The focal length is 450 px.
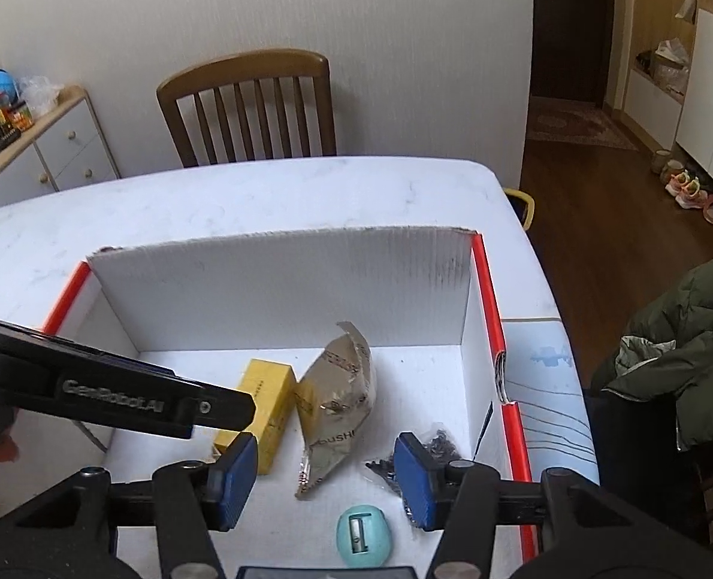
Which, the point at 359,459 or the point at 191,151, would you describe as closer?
the point at 359,459

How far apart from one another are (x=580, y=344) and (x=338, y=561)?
1.223m

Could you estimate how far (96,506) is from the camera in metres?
0.065

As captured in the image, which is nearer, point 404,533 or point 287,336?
point 404,533

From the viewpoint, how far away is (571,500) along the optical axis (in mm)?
77

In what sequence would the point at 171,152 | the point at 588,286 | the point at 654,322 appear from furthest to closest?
the point at 588,286 > the point at 171,152 > the point at 654,322

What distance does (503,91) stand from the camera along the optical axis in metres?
1.127

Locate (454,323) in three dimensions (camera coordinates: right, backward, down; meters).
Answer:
(0.071, -0.319, 0.024)

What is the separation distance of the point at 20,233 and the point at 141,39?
0.761 metres

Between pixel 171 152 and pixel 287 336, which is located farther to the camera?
pixel 171 152

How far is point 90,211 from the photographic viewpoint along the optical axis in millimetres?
560

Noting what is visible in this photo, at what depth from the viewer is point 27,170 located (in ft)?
2.826

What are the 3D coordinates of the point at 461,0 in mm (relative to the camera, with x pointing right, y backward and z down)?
(278, -956, -745)

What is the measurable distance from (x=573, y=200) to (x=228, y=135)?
4.713 ft

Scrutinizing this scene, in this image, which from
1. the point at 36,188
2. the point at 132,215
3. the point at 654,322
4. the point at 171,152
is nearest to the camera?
the point at 132,215

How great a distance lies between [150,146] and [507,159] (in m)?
1.089

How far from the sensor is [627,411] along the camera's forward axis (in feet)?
1.929

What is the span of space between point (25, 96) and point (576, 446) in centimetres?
146.8

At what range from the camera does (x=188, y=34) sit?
1.011 metres

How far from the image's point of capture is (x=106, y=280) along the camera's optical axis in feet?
0.983

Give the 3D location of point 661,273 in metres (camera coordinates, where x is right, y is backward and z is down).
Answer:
(1.172, -1.434, -0.094)

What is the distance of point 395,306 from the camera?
0.311 metres

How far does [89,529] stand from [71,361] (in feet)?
0.217
